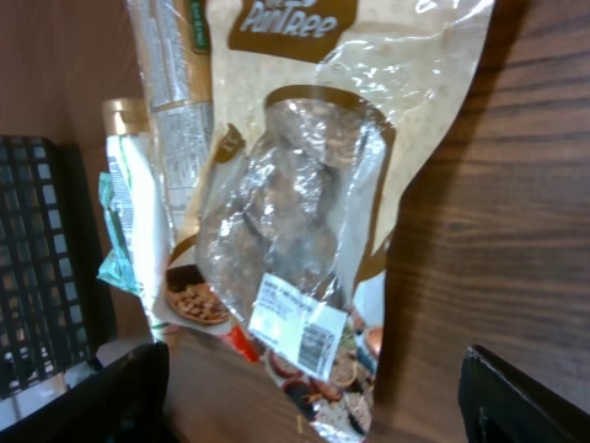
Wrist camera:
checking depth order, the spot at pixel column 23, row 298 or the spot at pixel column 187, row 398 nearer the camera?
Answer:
the spot at pixel column 187, row 398
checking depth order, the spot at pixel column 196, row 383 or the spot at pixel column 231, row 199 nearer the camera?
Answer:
the spot at pixel column 231, row 199
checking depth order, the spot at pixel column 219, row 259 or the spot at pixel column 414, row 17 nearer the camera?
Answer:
the spot at pixel column 414, row 17
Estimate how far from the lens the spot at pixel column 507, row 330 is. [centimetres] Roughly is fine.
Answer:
13 centimetres
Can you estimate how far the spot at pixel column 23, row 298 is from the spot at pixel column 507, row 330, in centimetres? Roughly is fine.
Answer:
63 centimetres
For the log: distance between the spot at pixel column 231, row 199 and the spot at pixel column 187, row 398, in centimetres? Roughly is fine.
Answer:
31 centimetres
